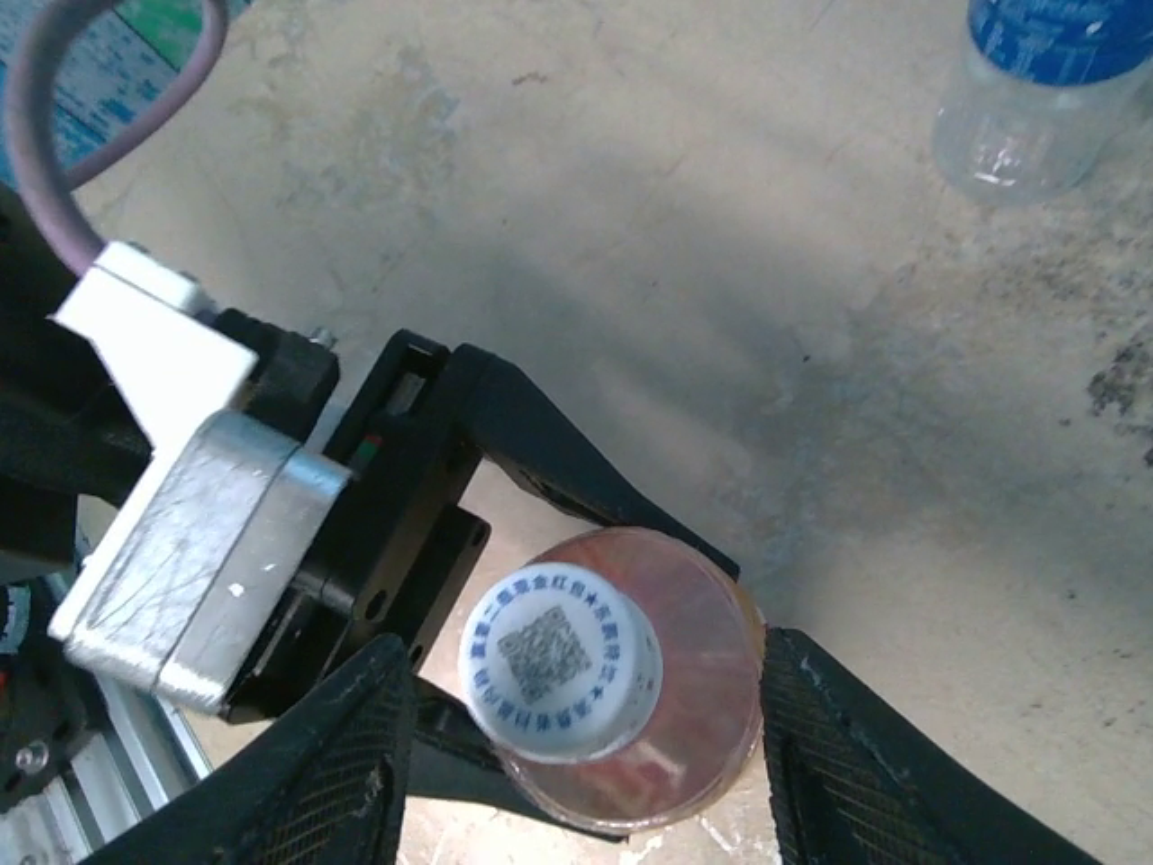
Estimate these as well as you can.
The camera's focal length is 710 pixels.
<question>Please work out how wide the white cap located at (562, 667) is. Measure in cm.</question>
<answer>It measures about 3.2 centimetres.</answer>
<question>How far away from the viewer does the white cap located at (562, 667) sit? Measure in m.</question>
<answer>Roughly 0.108 metres.</answer>
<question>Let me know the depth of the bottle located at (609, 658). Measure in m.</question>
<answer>It's about 0.107 metres away.</answer>
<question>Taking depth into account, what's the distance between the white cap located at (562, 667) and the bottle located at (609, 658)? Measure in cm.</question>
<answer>I get 0.7 centimetres.</answer>
